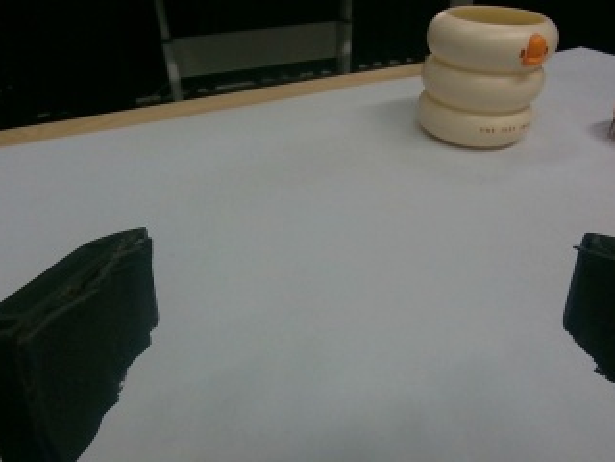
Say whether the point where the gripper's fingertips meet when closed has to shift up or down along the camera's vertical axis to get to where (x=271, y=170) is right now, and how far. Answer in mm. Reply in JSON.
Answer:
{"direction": "up", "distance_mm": 56}

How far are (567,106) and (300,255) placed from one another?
0.368 meters

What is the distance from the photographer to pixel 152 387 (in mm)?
186

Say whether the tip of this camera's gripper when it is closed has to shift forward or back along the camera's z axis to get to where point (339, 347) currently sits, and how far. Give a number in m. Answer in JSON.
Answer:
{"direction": "forward", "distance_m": 0.088}

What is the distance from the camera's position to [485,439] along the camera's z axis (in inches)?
6.46

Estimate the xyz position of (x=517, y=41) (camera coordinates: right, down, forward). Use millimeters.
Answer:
(156, -140, 302)

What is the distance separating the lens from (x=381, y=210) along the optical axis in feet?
0.952

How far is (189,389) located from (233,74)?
68.92 inches

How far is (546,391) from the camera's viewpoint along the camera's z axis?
180mm

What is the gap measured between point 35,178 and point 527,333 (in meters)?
0.356

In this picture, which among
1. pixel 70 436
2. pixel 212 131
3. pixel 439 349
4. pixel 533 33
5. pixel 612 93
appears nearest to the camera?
pixel 70 436

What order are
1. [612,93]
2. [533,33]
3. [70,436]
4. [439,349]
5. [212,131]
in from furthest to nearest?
[612,93]
[212,131]
[533,33]
[439,349]
[70,436]

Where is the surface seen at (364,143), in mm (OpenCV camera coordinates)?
(51, -78, 372)

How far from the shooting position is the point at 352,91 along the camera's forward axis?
0.476 m

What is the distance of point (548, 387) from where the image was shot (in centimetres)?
18.1

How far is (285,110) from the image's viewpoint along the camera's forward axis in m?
0.432

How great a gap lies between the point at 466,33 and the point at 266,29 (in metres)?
1.571

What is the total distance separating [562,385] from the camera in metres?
0.182

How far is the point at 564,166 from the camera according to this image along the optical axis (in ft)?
1.104

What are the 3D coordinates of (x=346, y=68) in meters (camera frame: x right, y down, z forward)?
(0.177, -0.725, 1.857)

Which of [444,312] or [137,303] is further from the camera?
[444,312]

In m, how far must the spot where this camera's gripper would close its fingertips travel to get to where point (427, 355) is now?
0.107

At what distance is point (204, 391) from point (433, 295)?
0.416ft

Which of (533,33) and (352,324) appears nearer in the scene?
(352,324)

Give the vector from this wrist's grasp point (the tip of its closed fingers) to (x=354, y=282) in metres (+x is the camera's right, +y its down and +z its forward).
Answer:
(0.013, 0.021, 0.122)

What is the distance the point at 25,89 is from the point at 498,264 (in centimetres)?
177.0

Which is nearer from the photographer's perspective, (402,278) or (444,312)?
(444,312)
